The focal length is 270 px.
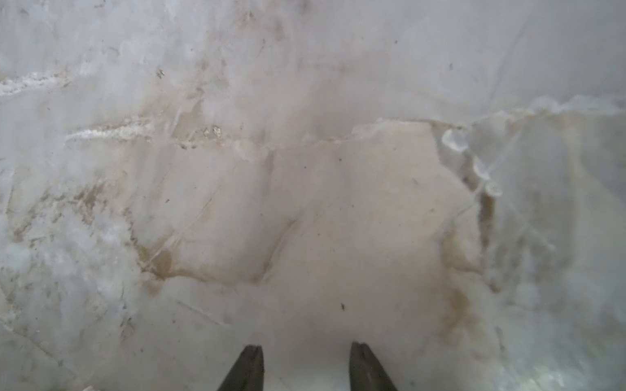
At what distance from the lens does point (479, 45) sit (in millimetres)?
91

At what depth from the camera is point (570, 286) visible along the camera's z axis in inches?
3.12

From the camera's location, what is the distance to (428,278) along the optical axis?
9.1cm

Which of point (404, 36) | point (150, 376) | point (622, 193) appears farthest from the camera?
point (150, 376)

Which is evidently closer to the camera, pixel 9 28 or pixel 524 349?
pixel 524 349

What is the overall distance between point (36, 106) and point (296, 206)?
0.187m

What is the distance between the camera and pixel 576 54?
8.3cm

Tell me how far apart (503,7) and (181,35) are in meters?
0.133

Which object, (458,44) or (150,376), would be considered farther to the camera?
(150,376)

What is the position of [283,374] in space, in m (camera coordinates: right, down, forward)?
(-0.012, 0.066, 0.105)

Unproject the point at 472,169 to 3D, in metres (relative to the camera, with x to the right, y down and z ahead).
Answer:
(0.051, -0.008, 0.089)

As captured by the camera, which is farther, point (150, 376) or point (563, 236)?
point (150, 376)

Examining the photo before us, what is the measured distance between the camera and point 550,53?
0.085 meters

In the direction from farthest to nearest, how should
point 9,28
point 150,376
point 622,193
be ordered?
point 9,28 → point 150,376 → point 622,193

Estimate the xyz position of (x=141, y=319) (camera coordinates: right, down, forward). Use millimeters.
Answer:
(-84, 57, 131)

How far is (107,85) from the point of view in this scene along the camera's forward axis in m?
0.149

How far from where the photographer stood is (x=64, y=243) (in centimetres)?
15.3

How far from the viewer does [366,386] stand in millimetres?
78

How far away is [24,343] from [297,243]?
0.621ft

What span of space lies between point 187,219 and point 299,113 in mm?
68

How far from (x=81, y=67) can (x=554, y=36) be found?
0.723ft

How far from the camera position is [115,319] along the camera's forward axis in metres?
0.136
